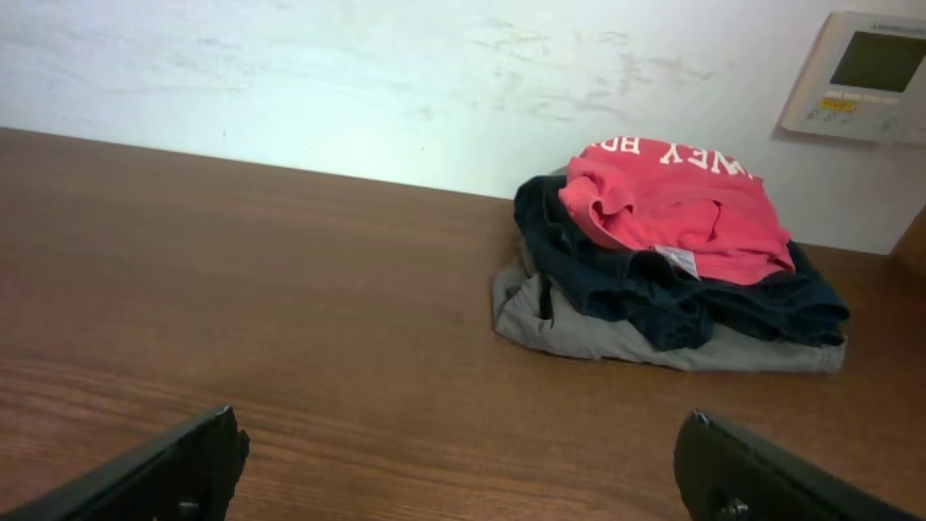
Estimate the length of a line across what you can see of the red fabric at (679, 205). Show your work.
Real size: about 19.4 cm
Opposite edges: (569, 173), (789, 237)
Apparent size = sqrt((789 - 569)^2 + (237 - 173)^2) = 229 px
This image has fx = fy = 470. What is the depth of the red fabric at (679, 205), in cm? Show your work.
Depth = focal length * real size / apparent size = 470 * 19.4 / 229 = 39.8 cm
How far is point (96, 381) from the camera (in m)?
0.300
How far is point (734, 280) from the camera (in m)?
0.372
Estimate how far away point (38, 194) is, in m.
0.492
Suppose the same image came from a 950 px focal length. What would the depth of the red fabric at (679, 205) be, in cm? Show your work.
Depth = focal length * real size / apparent size = 950 * 19.4 / 229 = 80.5 cm
